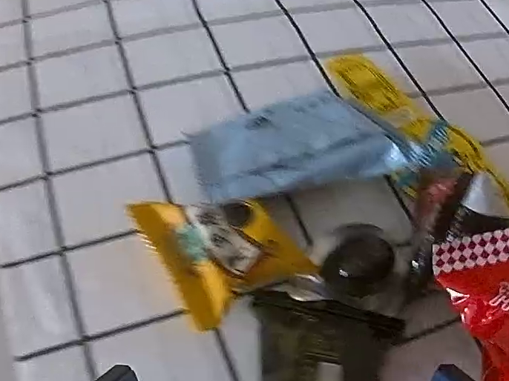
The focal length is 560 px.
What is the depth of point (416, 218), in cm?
21.7
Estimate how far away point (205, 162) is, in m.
0.22
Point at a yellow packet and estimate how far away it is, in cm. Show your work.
Position in the image: (227, 250)
Endpoints: (166, 270), (266, 212)
Span in pixels = √((266 - 166)² + (270 - 212)²) = 116 px
Actual span ≈ 4.1 cm
Depth = focal length × actual span / span in pixels = 560 × 4.1 / 116 = 19.8 cm
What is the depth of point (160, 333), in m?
0.20
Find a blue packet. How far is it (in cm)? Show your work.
Position in the image: (310, 140)
Endpoints: (193, 160), (383, 127)
Span in pixels = √((383 - 193)² + (160 - 127)²) = 193 px
Actual span ≈ 7.9 cm
Depth = focal length × actual span / span in pixels = 560 × 7.9 / 193 = 22.9 cm
